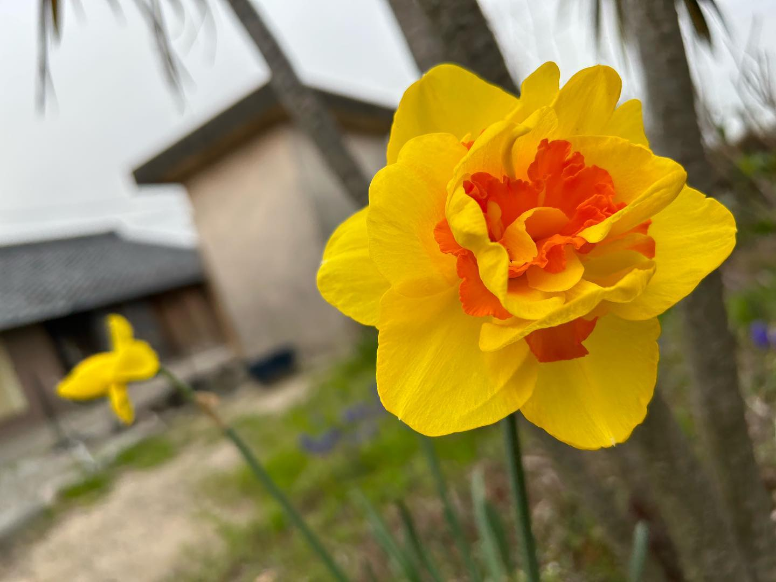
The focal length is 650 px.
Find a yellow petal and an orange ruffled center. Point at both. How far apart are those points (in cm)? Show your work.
Yellow petal: pixel (569, 307), depth ~ 13.3 cm
Orange ruffled center: pixel (539, 237), depth ~ 14.1 cm
Gap in the image plane ~ 1.6 cm
Depth gap = 14.1 - 13.3 = 0.8 cm
Straight-line distance = sqrt(gap in the image plane**2 + depth gap**2) = sqrt(1.6**2 + 0.8**2) = 1.8 cm
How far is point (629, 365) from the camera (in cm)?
14.2
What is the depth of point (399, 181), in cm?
14.1
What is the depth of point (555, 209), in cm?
14.0
